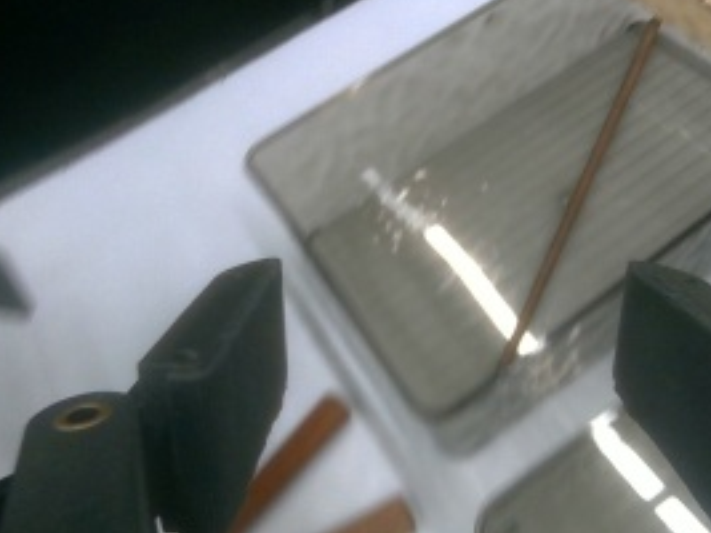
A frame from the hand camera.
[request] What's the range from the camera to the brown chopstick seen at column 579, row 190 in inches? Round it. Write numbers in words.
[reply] twelve inches
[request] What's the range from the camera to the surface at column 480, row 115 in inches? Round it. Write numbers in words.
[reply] thirteen inches
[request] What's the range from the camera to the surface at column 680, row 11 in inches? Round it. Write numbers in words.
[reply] thirteen inches
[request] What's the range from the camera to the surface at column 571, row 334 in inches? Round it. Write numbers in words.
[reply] eight inches
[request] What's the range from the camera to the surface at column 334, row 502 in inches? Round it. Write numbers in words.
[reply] ten inches
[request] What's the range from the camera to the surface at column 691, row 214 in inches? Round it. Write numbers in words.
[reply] eleven inches
